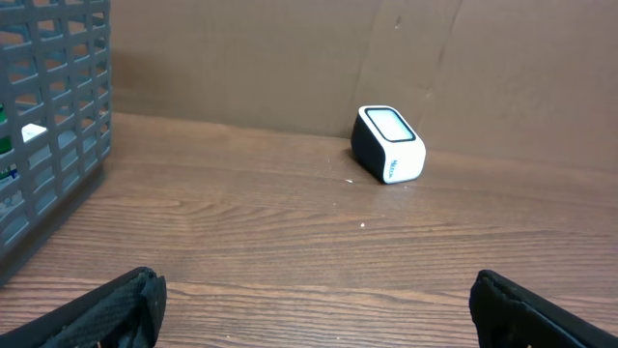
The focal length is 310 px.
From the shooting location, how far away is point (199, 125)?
58.5cm

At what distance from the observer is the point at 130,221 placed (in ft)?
1.11

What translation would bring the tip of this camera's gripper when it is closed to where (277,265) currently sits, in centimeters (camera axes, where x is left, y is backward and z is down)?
(3.2, -22.8, 5.9)

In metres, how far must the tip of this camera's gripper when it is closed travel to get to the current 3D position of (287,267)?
0.24

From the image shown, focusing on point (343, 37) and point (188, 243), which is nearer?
point (188, 243)

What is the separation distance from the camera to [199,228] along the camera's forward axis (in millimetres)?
351

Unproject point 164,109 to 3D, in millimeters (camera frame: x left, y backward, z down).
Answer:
(277, -597, -125)

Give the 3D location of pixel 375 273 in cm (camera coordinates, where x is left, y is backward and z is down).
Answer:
(-7.0, -33.7, 10.5)

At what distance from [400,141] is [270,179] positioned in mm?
212

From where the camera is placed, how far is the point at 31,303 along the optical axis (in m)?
0.25

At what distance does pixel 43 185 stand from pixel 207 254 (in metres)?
0.15

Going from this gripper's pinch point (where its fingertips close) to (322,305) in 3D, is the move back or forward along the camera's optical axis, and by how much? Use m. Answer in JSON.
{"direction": "forward", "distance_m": 0.194}

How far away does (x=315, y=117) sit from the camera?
2.052ft

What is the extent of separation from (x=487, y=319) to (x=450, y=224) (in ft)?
1.27

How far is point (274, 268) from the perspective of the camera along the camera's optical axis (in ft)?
1.05

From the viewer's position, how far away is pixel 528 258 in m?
0.40

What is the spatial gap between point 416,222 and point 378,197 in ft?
0.22

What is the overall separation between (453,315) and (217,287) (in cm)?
22.9

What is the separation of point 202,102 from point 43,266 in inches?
15.32

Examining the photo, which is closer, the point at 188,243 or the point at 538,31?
the point at 188,243

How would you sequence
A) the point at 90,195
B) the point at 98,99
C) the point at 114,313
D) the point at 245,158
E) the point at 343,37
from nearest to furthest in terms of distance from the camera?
the point at 114,313 < the point at 98,99 < the point at 90,195 < the point at 245,158 < the point at 343,37

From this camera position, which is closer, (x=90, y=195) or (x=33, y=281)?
(x=33, y=281)

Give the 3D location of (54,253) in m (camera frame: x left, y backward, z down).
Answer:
(0.237, -0.288, 0.073)

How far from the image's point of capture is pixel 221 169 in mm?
463

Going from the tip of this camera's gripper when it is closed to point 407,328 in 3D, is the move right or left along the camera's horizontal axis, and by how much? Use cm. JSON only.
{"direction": "right", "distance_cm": 9.0}

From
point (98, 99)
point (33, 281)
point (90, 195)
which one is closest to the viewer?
point (33, 281)

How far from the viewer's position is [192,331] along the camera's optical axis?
0.815 feet
